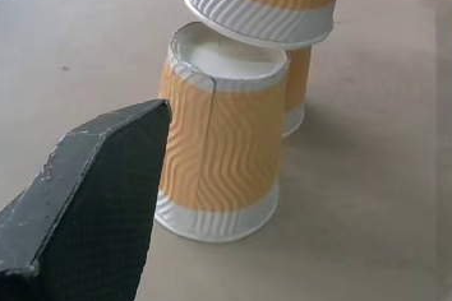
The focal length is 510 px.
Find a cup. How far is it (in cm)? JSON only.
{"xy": [221, 83], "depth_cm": 19.7}
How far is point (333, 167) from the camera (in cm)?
28.8
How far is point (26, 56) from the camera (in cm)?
31.7
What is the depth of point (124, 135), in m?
0.077
